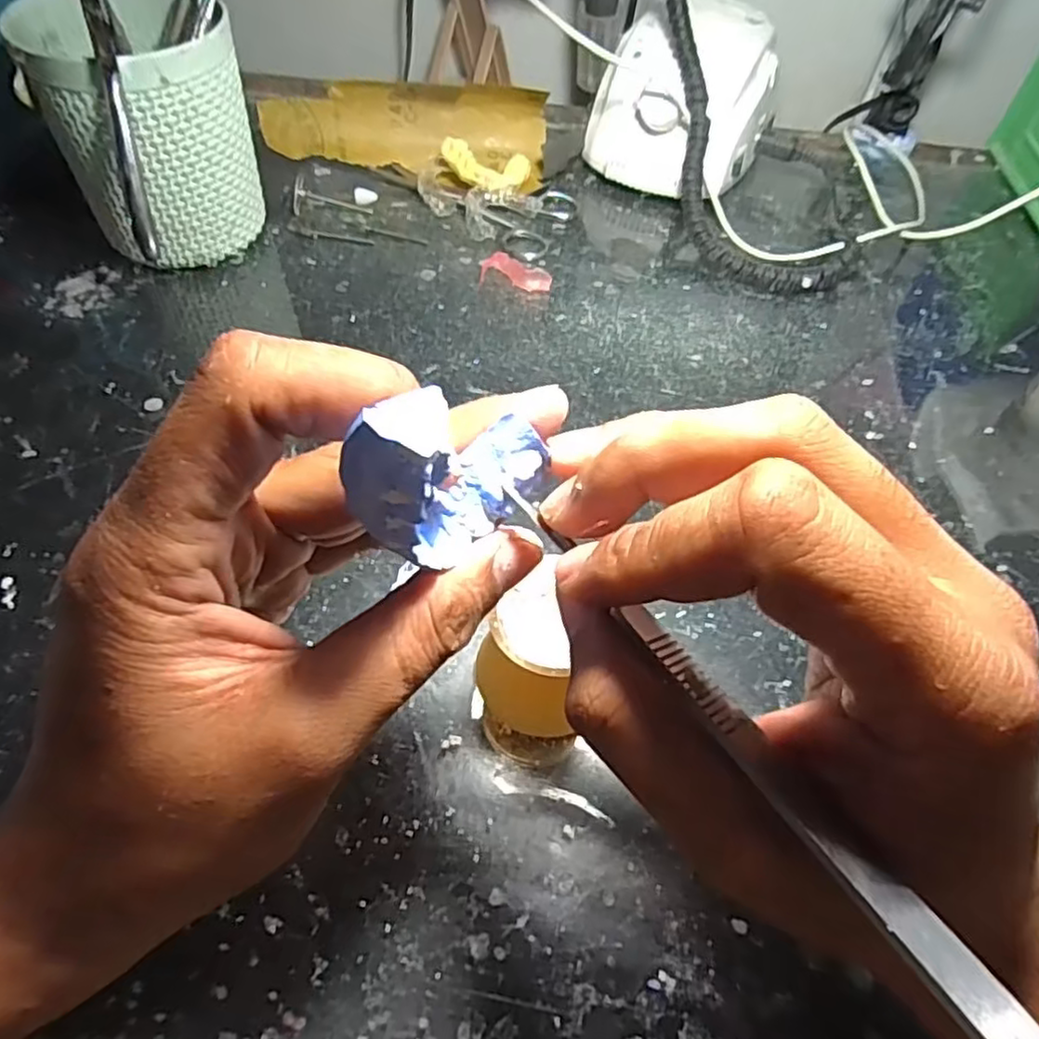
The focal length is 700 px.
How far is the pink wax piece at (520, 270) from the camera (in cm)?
40.6
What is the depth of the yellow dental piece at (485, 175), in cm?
45.1
